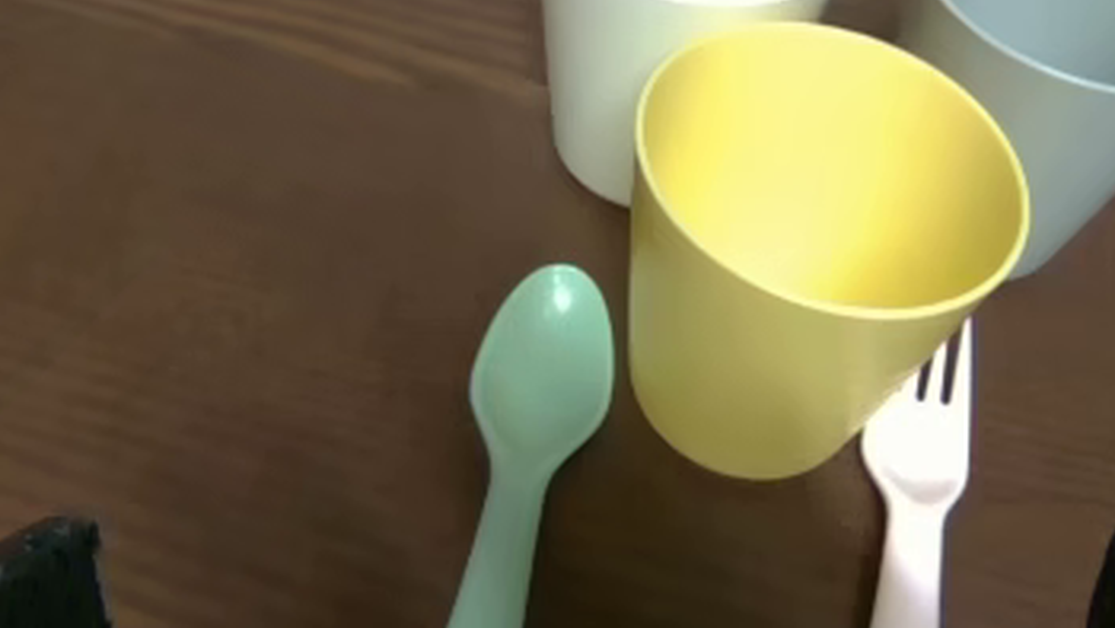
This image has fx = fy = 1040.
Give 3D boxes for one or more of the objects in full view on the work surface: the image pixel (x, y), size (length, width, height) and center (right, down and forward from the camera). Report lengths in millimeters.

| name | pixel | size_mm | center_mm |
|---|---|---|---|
| yellow cup | [817, 211] | [76, 73, 83] | [50, -6, 228] |

